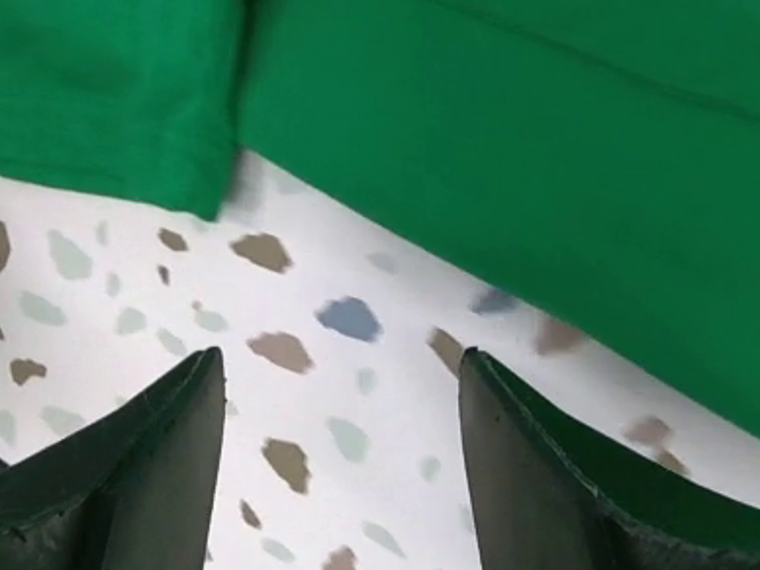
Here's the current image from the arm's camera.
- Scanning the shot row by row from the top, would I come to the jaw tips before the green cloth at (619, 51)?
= No
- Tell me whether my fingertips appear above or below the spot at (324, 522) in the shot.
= Above
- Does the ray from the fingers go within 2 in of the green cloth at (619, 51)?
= No
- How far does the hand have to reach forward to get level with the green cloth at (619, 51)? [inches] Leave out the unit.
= 2.2
